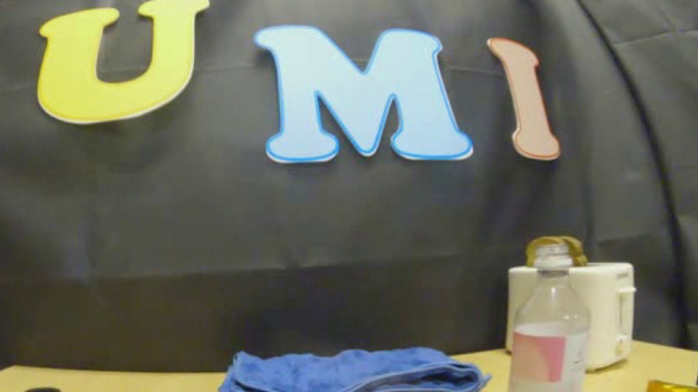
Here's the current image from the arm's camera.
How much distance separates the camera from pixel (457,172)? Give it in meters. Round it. 0.79 m
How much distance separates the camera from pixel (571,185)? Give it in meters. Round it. 0.86 m
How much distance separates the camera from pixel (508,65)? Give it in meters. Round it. 0.88 m
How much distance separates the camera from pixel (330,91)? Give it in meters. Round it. 0.77 m
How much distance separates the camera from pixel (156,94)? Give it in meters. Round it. 0.67 m
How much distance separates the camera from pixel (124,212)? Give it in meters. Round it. 0.61 m
